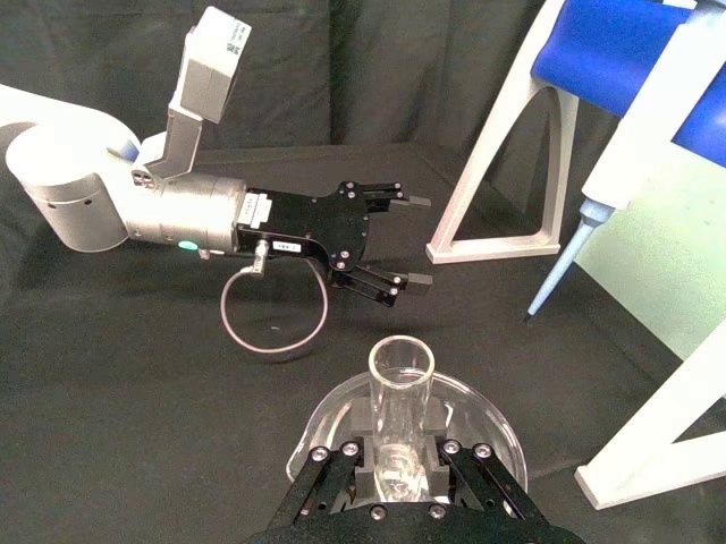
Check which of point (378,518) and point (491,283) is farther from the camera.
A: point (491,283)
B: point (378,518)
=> A: point (491,283)
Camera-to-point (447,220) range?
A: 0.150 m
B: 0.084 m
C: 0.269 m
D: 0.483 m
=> D: 0.483 m
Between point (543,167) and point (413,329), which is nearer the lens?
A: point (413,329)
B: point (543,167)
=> A: point (413,329)
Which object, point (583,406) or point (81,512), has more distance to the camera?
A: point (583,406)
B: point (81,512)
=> A: point (583,406)
